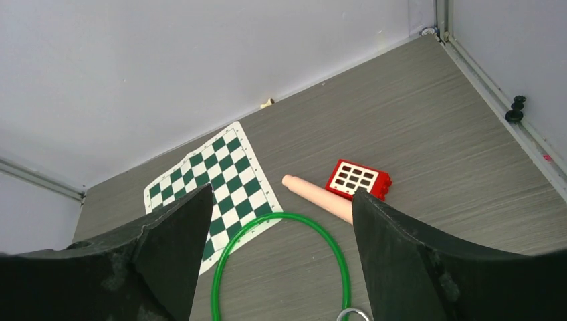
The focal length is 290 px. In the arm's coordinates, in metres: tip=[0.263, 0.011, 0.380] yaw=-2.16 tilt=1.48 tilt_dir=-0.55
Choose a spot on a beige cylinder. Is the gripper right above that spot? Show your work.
Beige cylinder: at (337, 205)
Where the gripper would land: (394, 298)
Error right in the image ≈ -0.060 m
Error up in the image ≈ 0.147 m
Image right, in the arm's axes = (cos(yaw), sin(yaw)) = (cos(-2.16), sin(-2.16)) = (-0.556, -0.831)
Image up, in the arm's axes = (-sin(yaw), cos(yaw)) = (0.831, -0.556)
Move = error right * image right + error up * image up = -0.060 * (-0.556, -0.831) + 0.147 * (0.831, -0.556) = (0.156, -0.032) m
Goal = tip + move = (0.263, 0.011) + (0.156, -0.032) = (0.419, -0.021) m
Distance to move = sqrt(0.156^2 + (-0.032)^2) = 0.159 m
Lined up (within 0.02 m)? 0.159 >= 0.02, so no
